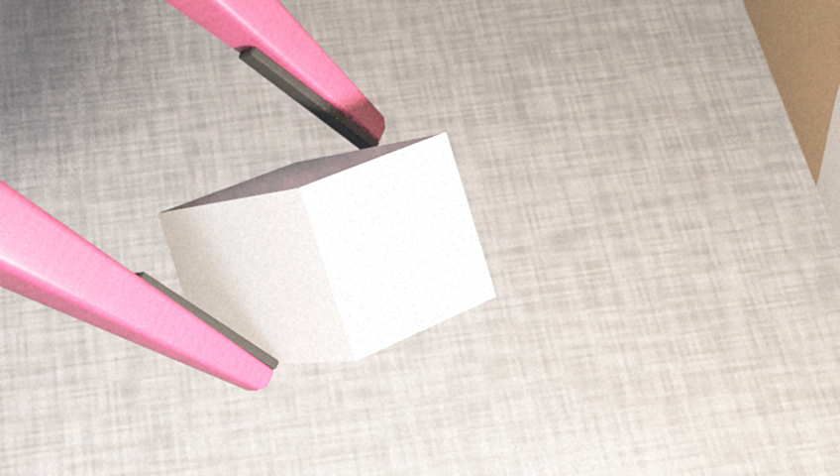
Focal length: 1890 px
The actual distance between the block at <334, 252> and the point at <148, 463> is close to 279mm.
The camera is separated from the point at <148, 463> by 639mm.
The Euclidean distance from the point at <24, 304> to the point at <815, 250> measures 290mm.
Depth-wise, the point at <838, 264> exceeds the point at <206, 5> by 300mm.
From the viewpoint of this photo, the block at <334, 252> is 380mm away.
